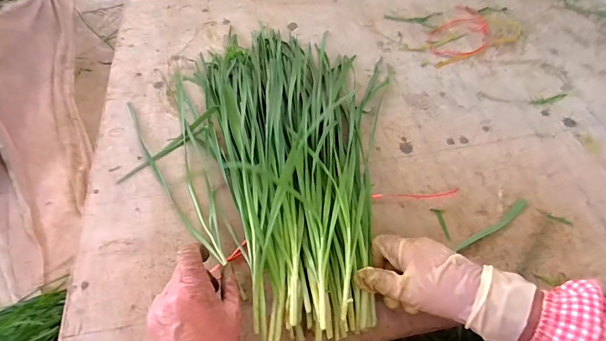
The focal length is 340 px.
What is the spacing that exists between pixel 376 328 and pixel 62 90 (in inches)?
45.68

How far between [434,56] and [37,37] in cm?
121.7

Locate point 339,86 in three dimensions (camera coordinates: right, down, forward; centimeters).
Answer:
(5.4, -12.6, 50.4)

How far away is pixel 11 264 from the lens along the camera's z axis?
0.76 meters

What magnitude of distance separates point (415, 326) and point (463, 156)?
0.23 meters

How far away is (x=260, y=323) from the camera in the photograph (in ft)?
1.05

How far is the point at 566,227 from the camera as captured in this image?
0.39 m

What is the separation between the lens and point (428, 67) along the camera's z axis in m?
0.55

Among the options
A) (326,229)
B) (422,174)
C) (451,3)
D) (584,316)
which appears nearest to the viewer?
(584,316)

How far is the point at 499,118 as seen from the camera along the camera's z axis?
0.48 m

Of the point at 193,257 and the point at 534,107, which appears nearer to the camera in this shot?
the point at 193,257

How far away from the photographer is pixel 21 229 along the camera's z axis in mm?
802

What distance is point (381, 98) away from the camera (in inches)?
20.00

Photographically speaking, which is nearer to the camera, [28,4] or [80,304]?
[80,304]

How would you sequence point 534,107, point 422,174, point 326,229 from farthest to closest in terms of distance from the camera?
point 534,107 → point 422,174 → point 326,229

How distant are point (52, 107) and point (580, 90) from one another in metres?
1.28

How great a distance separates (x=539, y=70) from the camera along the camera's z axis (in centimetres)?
53.5

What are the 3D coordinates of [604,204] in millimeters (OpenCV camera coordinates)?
(360, 41, 402)

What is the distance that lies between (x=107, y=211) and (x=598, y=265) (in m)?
0.56

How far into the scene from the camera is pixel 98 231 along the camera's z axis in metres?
0.40

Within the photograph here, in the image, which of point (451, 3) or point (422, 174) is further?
point (451, 3)

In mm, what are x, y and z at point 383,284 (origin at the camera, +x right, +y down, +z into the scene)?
(75, 107, 314)

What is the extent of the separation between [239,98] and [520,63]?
449 mm
